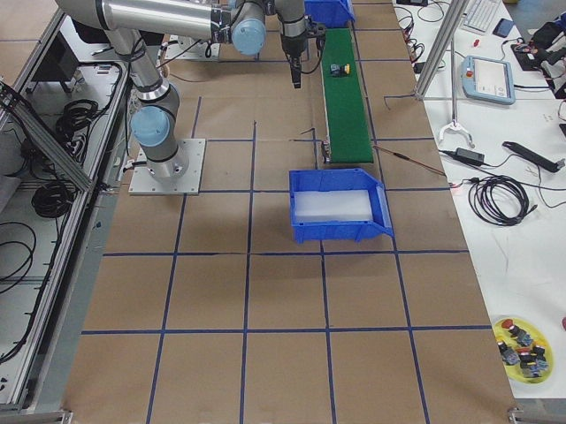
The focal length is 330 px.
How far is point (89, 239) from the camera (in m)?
1.965
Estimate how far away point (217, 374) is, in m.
0.891
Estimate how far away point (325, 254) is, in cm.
105.7
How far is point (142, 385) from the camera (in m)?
0.879
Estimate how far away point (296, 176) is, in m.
1.066
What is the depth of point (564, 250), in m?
1.135
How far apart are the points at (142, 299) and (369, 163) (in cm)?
90.2
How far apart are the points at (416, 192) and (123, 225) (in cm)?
103.7
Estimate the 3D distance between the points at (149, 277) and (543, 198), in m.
1.444
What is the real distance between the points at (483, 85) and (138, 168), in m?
1.561
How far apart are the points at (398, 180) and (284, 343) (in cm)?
69.4
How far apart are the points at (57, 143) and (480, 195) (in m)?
1.997
